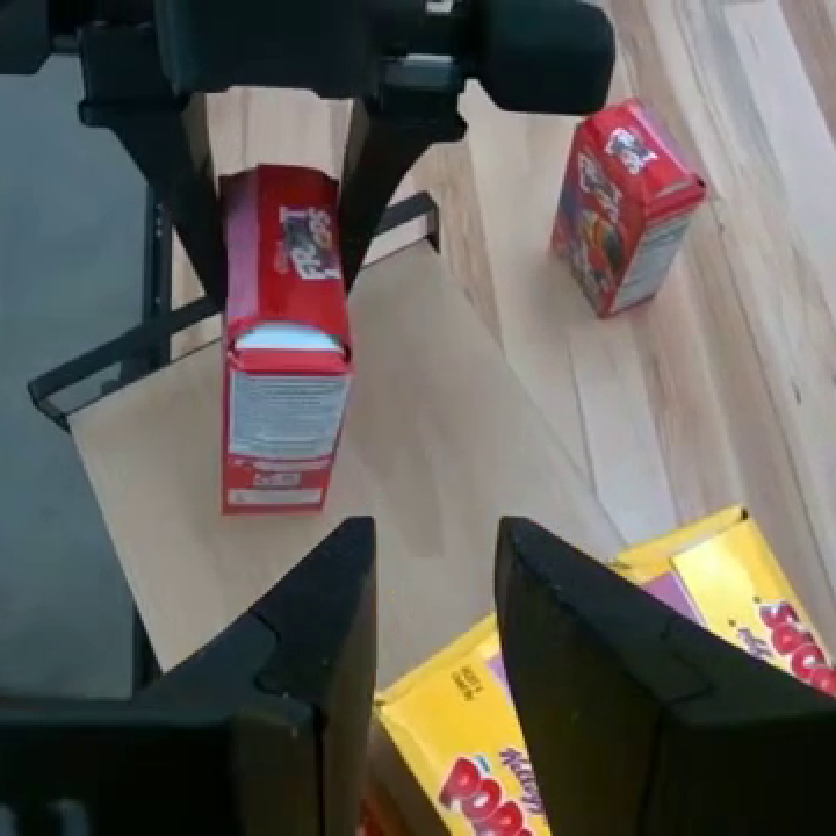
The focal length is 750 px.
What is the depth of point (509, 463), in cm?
32.7
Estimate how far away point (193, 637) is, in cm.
31.2
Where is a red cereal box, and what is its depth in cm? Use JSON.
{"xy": [289, 340], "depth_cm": 21.8}
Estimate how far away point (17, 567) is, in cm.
141.0
